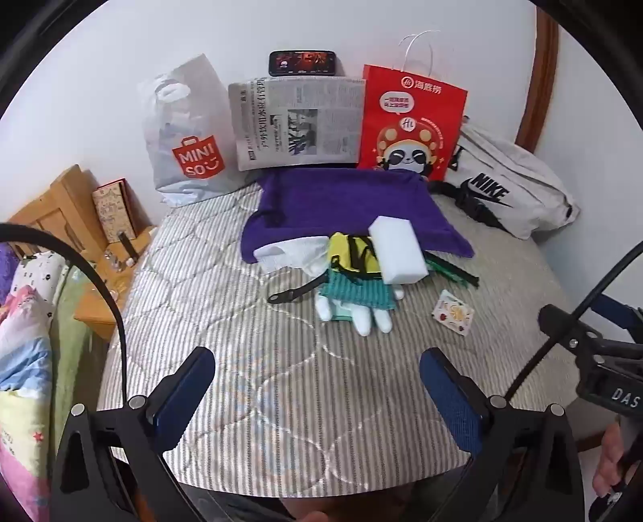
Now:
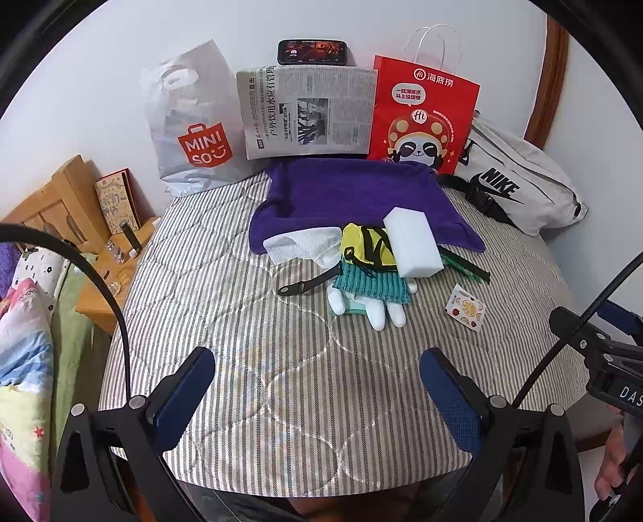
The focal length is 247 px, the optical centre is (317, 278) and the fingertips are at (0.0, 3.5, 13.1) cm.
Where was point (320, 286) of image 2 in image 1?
[308, 293]
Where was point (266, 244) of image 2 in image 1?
[257, 254]
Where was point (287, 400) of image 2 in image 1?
[276, 403]
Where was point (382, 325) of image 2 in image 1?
[368, 331]
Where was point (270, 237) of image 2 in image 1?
[260, 247]
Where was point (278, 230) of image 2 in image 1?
[268, 239]
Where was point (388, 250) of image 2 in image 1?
[374, 258]
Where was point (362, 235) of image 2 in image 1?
[348, 243]
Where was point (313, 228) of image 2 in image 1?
[302, 238]
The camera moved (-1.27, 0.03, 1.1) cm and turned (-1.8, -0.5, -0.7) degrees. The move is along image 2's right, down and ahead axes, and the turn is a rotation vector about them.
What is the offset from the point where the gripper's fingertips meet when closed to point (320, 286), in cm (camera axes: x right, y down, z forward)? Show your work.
In image 1: (308, 293)
Lens distortion: too large to triangulate
Depth by eye ≈ 33.5 cm
Right of the camera = (x - centre x) * depth / focal length = (320 - 317) * 33.5 / 247 = 0.4 cm
Down from the camera = (y - centre y) * depth / focal length = (286 - 278) * 33.5 / 247 = 1.1 cm
Offset = (right, down, depth) - fingertips = (0.4, 1.1, 33.5) - (0.0, 3.5, 13.1) = (0.4, -2.4, 20.4) cm
Between the fingers? no
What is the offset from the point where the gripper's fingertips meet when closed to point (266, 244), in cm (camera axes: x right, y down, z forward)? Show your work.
In image 1: (257, 254)
Lens distortion: small
Corrected for the turn = (257, 254) rotated by (1.8, 0.5, 0.7) degrees = (259, 245)
Parallax in x = 259 - 266 = -7 px, too small to triangulate
Depth by eye ≈ 35.8 cm
Right of the camera ≈ -7.6 cm
Down from the camera ≈ -5.1 cm
Offset = (right, down, depth) - fingertips = (-7.6, -5.1, 35.8) - (0.0, 3.5, 13.1) = (-7.6, -8.6, 22.7) cm
Between the fingers? no
